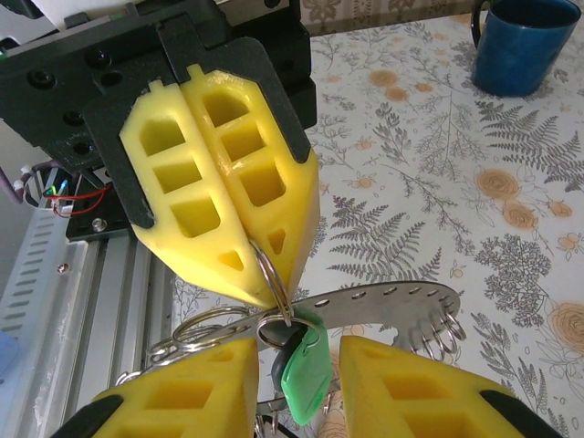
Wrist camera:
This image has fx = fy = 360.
Lateral offset, tool tip to the mug near (526, 32)? 0.243 meters to the right.
What is the projected distance from the fingertips to the mug near (526, 32) along the approach direction? 0.343 meters.
How far above or below the gripper's pointing line does the mug near (526, 32) sit in the in-hand camera? 0.092 meters up.
